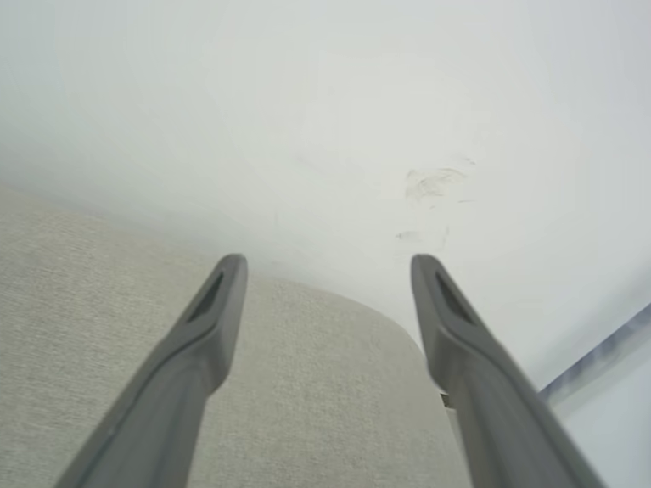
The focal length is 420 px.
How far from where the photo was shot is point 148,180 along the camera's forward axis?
1.859 feet

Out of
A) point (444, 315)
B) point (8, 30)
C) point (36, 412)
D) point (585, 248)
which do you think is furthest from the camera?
point (585, 248)

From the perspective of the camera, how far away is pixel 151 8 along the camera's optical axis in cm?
44.8

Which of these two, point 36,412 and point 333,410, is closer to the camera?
point 36,412

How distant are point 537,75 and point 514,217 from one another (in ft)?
0.700

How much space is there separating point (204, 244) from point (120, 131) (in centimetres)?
19.5

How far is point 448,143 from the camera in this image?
1.843 ft

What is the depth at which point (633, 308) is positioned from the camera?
0.789 metres

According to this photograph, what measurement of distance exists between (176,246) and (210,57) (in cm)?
22.7

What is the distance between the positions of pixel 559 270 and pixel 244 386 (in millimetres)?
612

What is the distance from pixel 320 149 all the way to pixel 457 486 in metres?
0.409

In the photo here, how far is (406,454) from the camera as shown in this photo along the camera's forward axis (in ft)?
1.165

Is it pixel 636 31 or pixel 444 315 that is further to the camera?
pixel 636 31

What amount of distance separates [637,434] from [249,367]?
0.801 meters

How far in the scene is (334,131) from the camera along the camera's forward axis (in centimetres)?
54.2

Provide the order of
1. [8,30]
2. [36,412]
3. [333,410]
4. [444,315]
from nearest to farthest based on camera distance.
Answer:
1. [444,315]
2. [36,412]
3. [333,410]
4. [8,30]

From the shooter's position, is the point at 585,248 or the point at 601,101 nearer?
the point at 601,101

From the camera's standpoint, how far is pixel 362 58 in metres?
0.492

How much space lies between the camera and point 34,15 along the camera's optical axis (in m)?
0.443

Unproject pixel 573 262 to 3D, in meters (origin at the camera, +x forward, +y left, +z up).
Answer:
(0.704, -0.422, -0.031)

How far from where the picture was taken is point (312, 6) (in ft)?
1.499

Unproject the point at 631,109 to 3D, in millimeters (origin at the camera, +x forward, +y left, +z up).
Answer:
(549, -411, 182)

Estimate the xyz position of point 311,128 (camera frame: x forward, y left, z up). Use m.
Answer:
(0.539, 0.018, 0.150)
